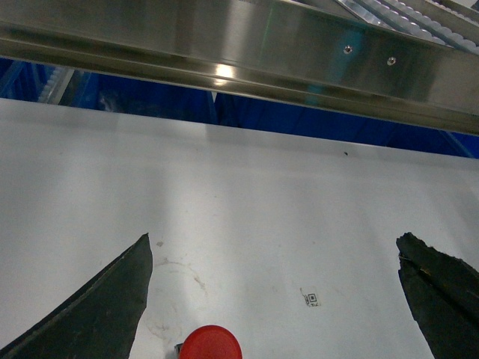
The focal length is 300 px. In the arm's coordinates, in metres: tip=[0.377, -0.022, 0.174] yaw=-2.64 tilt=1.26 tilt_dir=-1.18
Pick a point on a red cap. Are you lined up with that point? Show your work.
Red cap: pixel (210, 342)
Where the gripper would land if lowered vertically: (208, 340)
Offset right in the image ≈ 0.002 m
Offset up in the image ≈ -0.001 m
Image right, in the arm's axes = (cos(yaw), sin(yaw)) = (cos(-2.64), sin(-2.64)) = (-0.877, -0.481)
Image up, in the arm's axes = (-sin(yaw), cos(yaw)) = (0.481, -0.877)
Move = offset right * image right + offset up * image up = 0.002 * (-0.877, -0.481) + (-0.001) * (0.481, -0.877) = (-0.002, 0.000) m
New position = tip + move = (0.377, -0.022) + (-0.002, 0.000) = (0.375, -0.022) m
Length of the move = sqrt((-0.002)^2 + 0.000^2) = 0.002 m
Lined up (within 0.02 m)? 0.002 < 0.02, so yes
